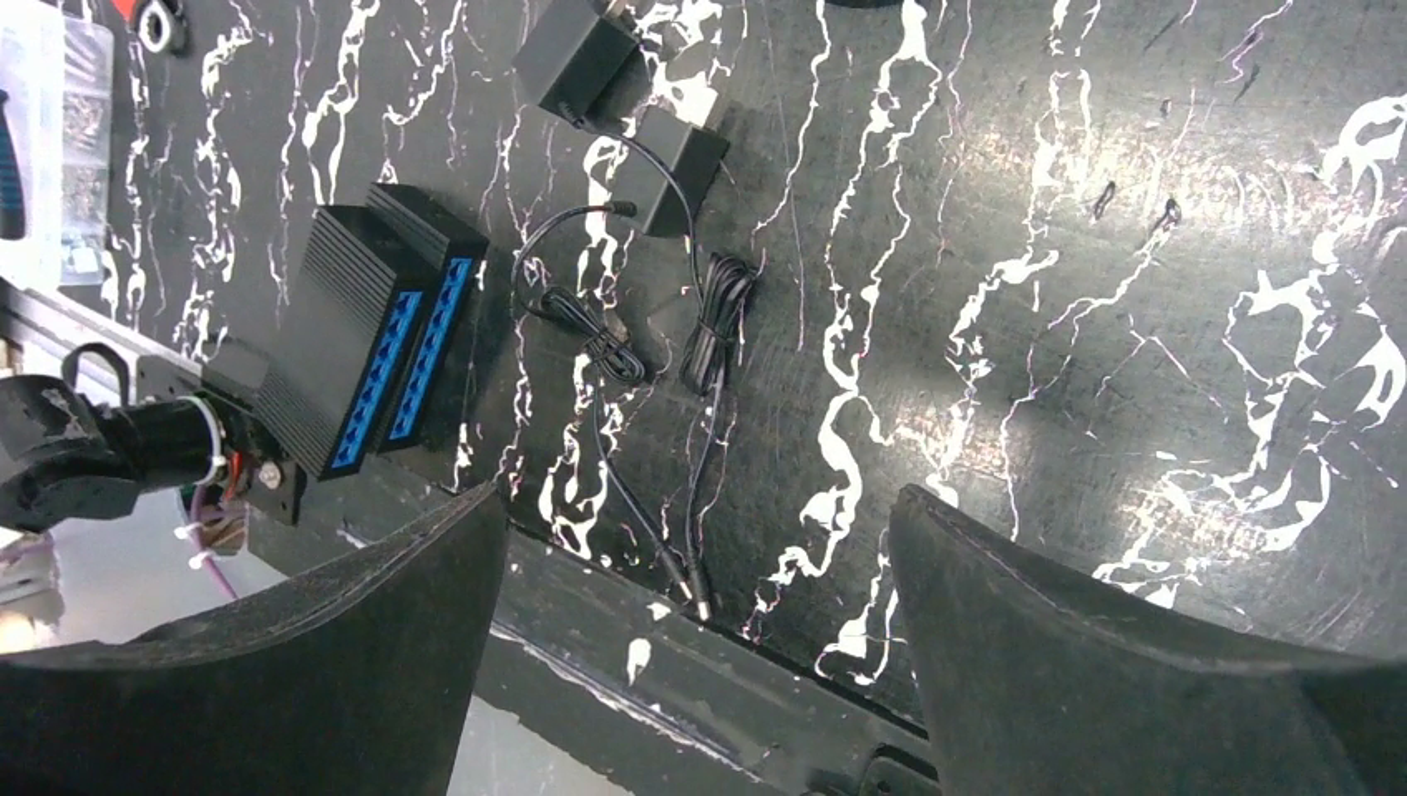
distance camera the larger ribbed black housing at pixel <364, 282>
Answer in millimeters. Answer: 357 millimeters.
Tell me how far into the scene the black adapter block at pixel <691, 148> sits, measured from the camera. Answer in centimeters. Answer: 29.6 centimeters.
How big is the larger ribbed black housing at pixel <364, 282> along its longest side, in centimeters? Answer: 14.4 centimeters.
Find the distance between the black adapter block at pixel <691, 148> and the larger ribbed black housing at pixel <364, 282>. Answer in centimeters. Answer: 18.1 centimeters.
